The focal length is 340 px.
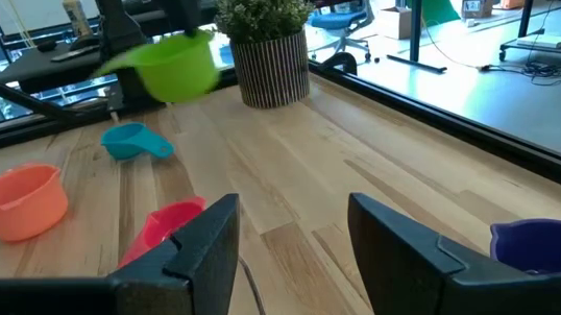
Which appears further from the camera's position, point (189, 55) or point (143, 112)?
point (143, 112)

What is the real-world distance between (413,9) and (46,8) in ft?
10.69

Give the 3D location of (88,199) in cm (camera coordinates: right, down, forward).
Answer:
(-24.6, 5.4, 41.9)

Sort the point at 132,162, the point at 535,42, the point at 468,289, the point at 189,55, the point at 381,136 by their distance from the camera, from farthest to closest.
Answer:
1. the point at 535,42
2. the point at 132,162
3. the point at 381,136
4. the point at 189,55
5. the point at 468,289

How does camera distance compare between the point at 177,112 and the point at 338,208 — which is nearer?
the point at 338,208

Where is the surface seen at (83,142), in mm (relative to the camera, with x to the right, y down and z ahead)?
(-351, -27, 582)

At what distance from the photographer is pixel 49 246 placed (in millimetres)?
348

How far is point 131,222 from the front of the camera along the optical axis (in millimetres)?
365

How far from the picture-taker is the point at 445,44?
3.72 metres

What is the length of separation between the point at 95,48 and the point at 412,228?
1166mm

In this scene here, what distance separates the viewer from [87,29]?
1.22 metres

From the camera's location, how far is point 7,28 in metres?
2.48

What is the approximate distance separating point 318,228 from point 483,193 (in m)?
0.16

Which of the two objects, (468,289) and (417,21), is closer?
(468,289)

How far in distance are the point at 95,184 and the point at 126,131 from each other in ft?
0.34

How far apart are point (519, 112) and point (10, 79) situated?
2776 millimetres

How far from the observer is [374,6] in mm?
3752

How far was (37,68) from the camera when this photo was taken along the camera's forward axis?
2.959 ft

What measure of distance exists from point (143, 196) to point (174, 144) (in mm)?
135

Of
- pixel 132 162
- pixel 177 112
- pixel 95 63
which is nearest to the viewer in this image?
pixel 132 162

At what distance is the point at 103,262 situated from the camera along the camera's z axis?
0.32 metres

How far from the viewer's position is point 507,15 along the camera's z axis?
3.95 meters

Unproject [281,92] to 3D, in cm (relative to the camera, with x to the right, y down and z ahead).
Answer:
(0.0, -11.3, 58.4)
